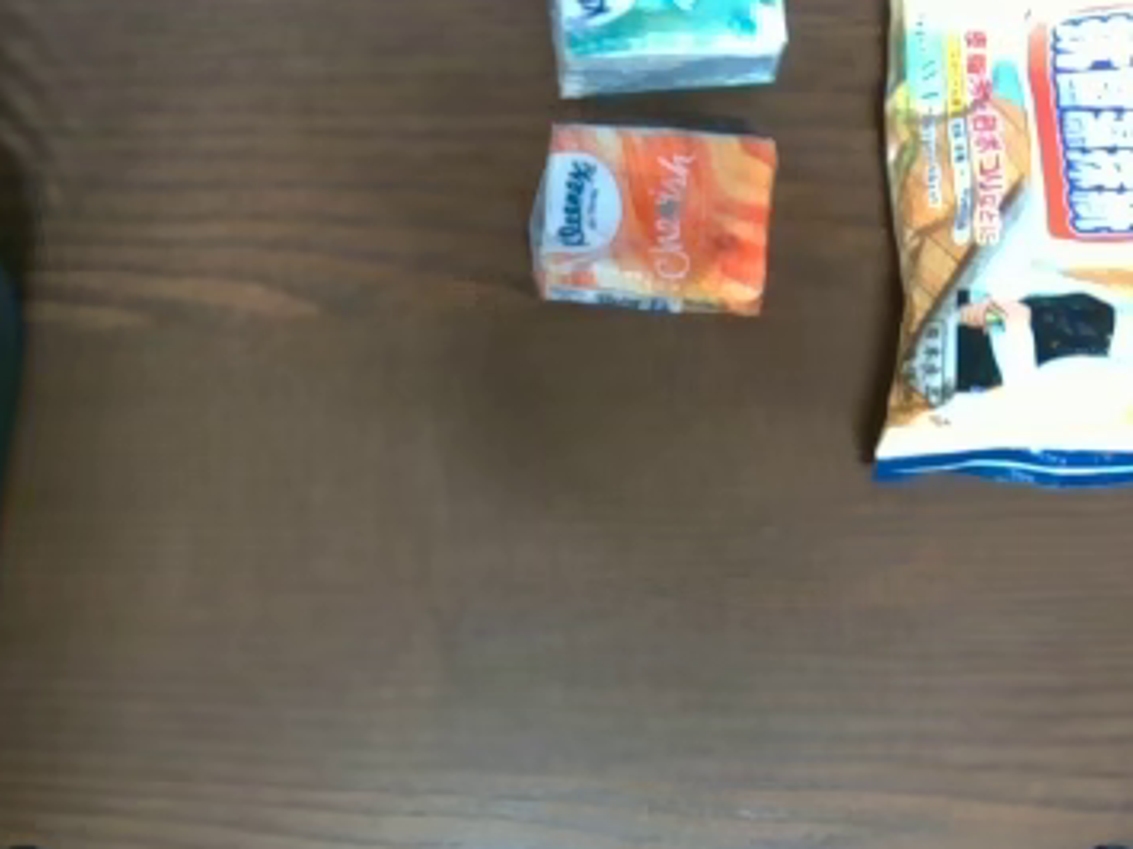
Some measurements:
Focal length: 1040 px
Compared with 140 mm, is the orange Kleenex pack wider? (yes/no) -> no
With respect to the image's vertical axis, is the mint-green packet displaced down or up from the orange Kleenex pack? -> up
